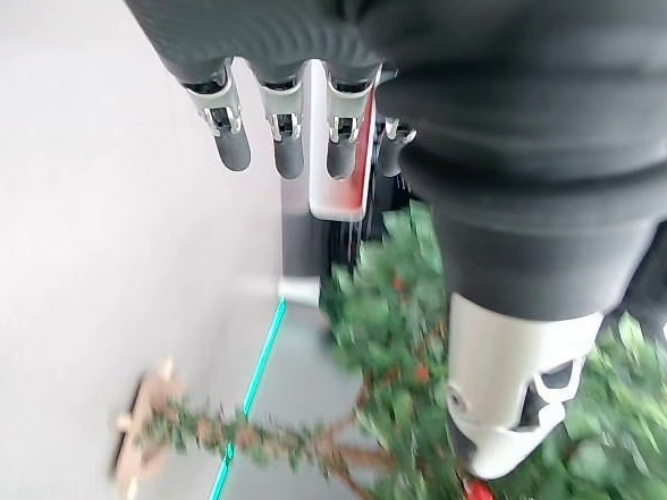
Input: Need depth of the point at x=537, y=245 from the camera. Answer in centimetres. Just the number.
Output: 6.3
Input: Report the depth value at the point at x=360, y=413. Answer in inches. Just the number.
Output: 31.3
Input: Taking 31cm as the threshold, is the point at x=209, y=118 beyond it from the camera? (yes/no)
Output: No.
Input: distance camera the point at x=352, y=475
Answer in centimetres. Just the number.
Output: 78.3
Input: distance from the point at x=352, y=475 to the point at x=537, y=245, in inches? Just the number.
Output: 35.1
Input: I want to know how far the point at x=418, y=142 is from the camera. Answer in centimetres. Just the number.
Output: 7.6
